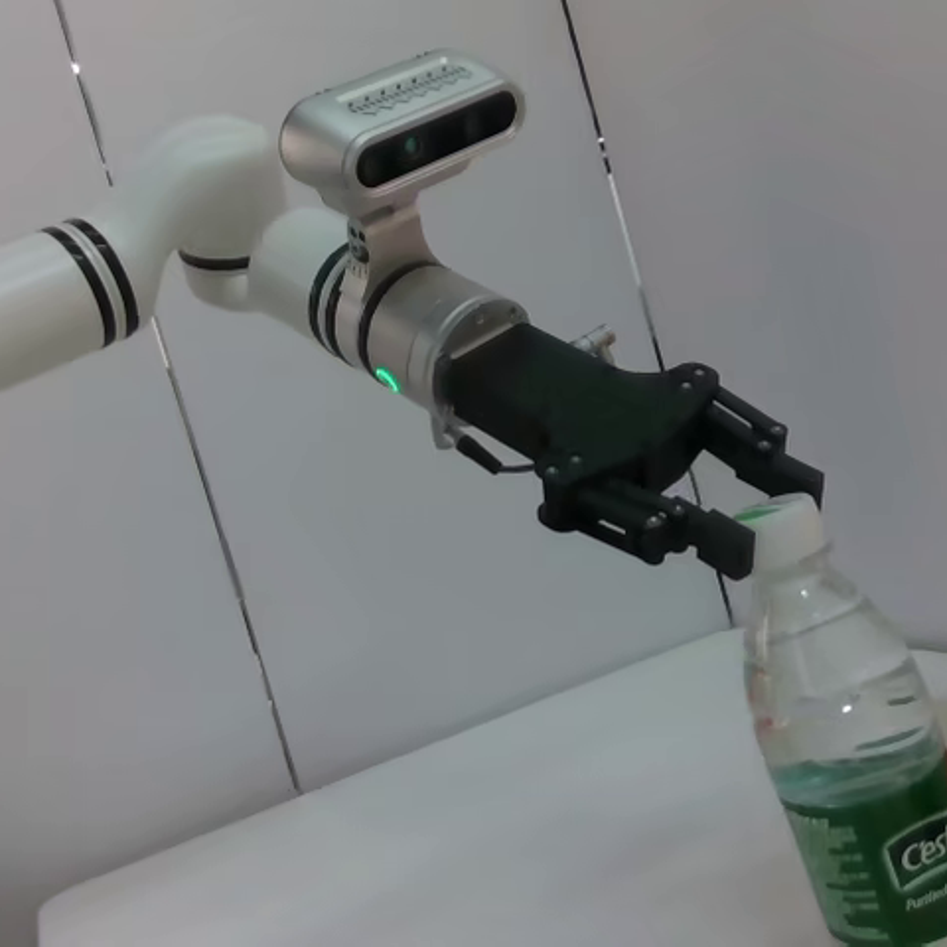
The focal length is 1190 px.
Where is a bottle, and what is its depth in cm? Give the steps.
Location: (857, 758)
Opposite edges: (761, 754), (928, 695)
Apparent size = √((928 − 761)² + (754 − 695)²) = 177 px
True size ≈ 6.1 cm
Distance = focal length × true size / apparent size = 1190 × 6.1 / 177 = 41.0 cm
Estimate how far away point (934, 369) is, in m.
0.77
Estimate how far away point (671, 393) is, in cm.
44.8
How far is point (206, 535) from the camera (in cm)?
91.4
